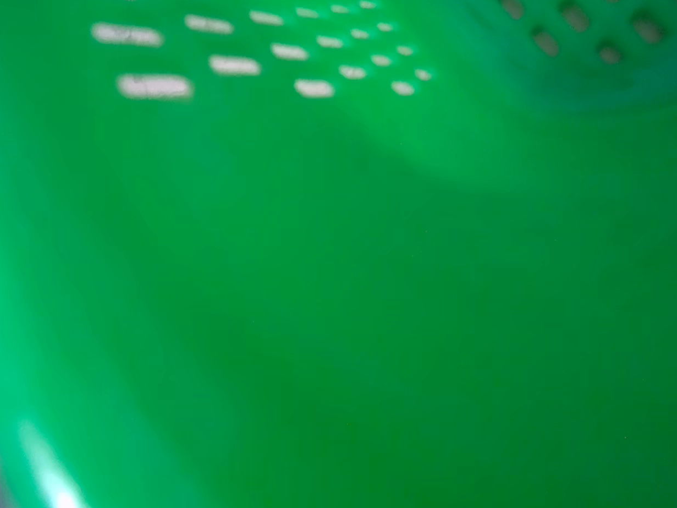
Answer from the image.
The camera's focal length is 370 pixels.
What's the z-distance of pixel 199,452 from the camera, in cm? Pixel 199,452 sits about 3.9 cm away.
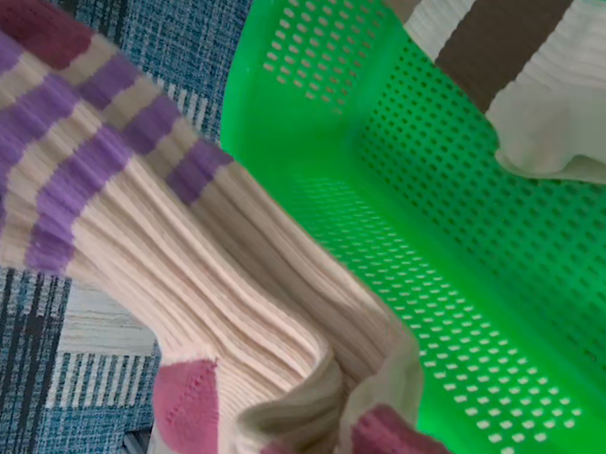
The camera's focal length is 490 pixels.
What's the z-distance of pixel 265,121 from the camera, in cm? Pixel 265,121 sits about 38.3 cm away.
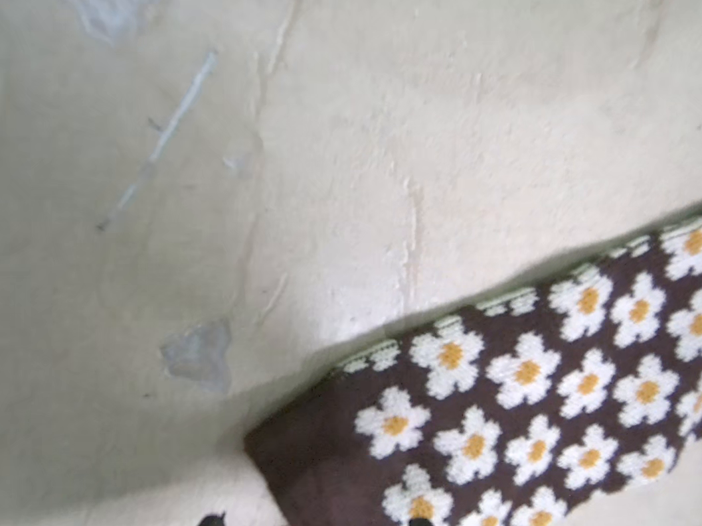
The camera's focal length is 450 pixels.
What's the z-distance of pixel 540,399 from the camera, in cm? Pixel 540,399 sits about 12.4 cm away.
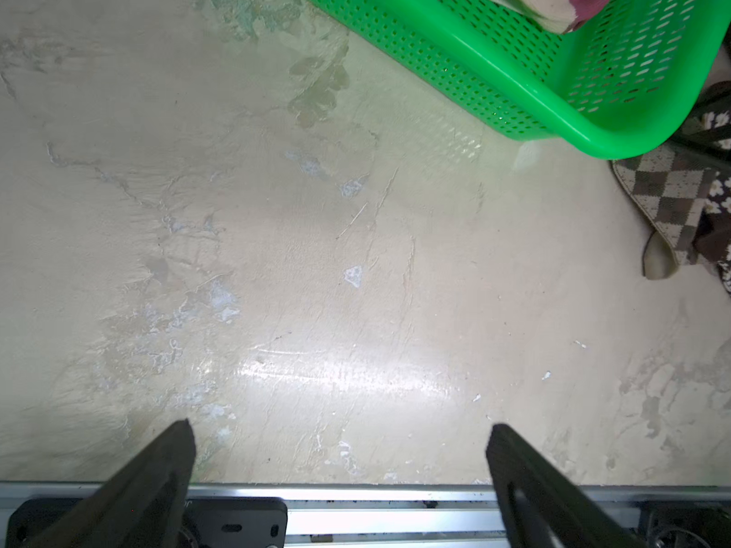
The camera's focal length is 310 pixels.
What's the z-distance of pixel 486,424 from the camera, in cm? Pixel 486,424 sits about 31.0 cm away.
